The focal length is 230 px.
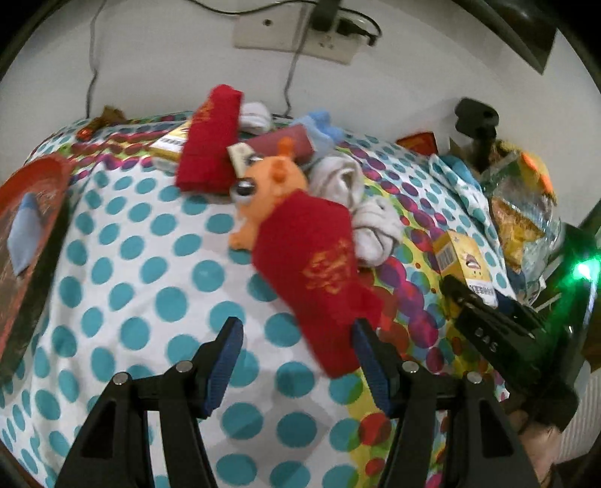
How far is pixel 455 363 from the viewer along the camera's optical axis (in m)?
0.15

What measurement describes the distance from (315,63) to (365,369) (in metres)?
0.37

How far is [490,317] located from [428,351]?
65 millimetres

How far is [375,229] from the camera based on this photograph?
16.9 cm

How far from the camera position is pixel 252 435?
0.11m

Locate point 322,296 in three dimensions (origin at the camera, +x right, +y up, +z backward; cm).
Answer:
(1.3, -1.8, -11.2)

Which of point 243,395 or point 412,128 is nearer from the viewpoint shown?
point 243,395

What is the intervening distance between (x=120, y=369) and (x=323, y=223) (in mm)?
158

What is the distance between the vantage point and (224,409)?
0.11m

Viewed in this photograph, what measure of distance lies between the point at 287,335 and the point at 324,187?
0.11 metres

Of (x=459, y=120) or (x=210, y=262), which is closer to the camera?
(x=210, y=262)

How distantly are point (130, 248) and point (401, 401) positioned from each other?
0.20 m

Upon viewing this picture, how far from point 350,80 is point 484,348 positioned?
373mm

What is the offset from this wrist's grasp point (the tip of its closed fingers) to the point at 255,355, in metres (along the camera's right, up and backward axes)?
(-0.026, -0.026, -0.005)

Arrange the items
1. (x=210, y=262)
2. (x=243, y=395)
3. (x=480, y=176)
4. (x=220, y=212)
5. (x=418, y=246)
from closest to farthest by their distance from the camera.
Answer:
(x=243, y=395)
(x=210, y=262)
(x=220, y=212)
(x=418, y=246)
(x=480, y=176)

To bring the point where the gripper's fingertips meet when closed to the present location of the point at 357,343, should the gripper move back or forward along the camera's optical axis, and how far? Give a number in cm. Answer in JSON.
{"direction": "back", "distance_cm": 2.3}

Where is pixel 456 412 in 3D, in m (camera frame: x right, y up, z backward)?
(0.056, -0.054, -0.052)

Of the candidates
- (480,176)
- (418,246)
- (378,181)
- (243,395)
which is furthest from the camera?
(480,176)

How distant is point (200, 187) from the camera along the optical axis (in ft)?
0.60

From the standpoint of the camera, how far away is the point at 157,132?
0.825 ft

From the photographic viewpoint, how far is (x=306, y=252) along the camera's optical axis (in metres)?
0.11

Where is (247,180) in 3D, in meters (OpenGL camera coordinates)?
(-0.029, 0.046, -0.127)

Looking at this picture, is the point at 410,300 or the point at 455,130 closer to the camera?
the point at 410,300

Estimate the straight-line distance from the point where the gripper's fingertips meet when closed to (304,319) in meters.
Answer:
0.008

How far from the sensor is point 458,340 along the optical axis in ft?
0.55

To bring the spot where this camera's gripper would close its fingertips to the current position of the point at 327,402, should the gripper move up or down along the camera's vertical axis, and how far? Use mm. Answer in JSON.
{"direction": "down", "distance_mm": 57}

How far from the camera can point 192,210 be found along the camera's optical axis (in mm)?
188
